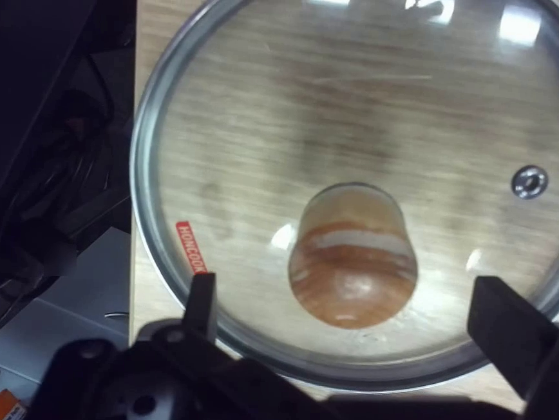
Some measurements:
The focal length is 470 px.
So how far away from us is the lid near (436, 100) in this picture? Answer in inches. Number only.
6.8
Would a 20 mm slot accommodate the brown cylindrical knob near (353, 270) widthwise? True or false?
false
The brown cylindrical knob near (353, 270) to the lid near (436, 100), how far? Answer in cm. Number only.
8.9
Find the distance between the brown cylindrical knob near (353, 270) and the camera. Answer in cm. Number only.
11.9
